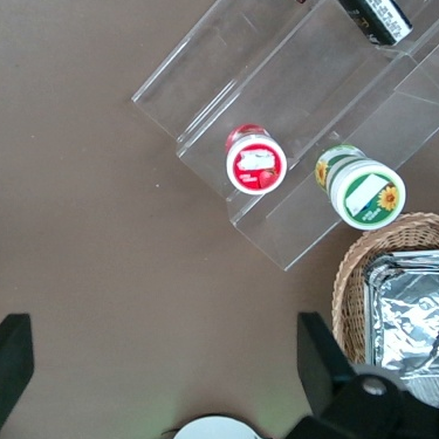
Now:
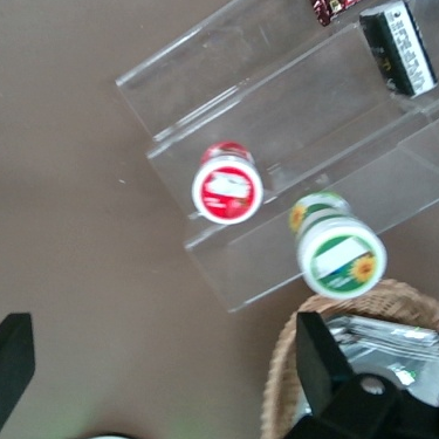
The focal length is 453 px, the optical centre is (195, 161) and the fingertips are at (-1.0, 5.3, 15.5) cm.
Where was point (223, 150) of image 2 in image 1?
[242, 132]
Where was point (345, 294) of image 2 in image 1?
[380, 223]
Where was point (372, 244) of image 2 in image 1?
[390, 176]
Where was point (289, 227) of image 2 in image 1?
[318, 183]
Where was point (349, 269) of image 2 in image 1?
[377, 201]
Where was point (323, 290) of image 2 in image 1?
[361, 224]
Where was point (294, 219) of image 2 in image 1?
[320, 175]
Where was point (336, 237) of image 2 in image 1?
[359, 177]
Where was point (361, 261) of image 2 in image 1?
[385, 192]
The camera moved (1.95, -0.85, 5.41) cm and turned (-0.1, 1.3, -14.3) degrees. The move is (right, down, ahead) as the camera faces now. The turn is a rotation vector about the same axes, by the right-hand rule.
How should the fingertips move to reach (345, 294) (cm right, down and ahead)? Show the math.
In image 1: (380, 223)
Lens distortion: small
Without the rotation = (380, 223) rotated by (0.1, -1.3, 14.3) degrees = (347, 264)
Shift in y = 264 − 294 = -30 px
Pixels from centre = 264 − 161 = 103 px
Depth = (focal length × move down − pixels from centre × move ahead) / shift = (453 × (-0.85) − 103 × 5.41) / (-30) = (-385.05 − 557.23) / (-30) = -942.28 / (-30) = 31.4 cm
Right of the camera = (x − centre x) × depth / focal length = (345 − 195) × 31.4 / 453 = 10.4 cm
Down from the camera = (y − centre y) × depth / focal length = (294 − 161) × 31.4 / 453 = 9.2 cm
From the fingertips = (right, down, depth) − fingertips = (10.4, 9.2, 31.4) − (-1.0, 5.3, 15.5) = (11.4, 3.9, 15.9) cm
Between the fingers? no
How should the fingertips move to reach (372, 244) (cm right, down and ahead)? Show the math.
In image 1: (390, 176)
Lens distortion: small
Without the rotation = (390, 176) rotated by (0.1, -1.3, 14.3) degrees = (368, 221)
Shift in y = 221 − 244 = -23 px
Pixels from centre = 221 − 161 = 60 px
Depth = (focal length × move down − pixels from centre × move ahead) / shift = (453 × (-0.85) − 60 × 5.41) / (-23) = (-385.05 − 324.6) / (-23) = -709.65 / (-23) = 30.9 cm
Right of the camera = (x − centre x) × depth / focal length = (372 − 195) × 30.9 / 453 = 12.1 cm
Down from the camera = (y − centre y) × depth / focal length = (244 − 161) × 30.9 / 453 = 5.7 cm
From the fingertips = (right, down, depth) − fingertips = (12.1, 5.7, 30.9) − (-1.0, 5.3, 15.5) = (13.1, 0.4, 15.4) cm
Between the fingers? no
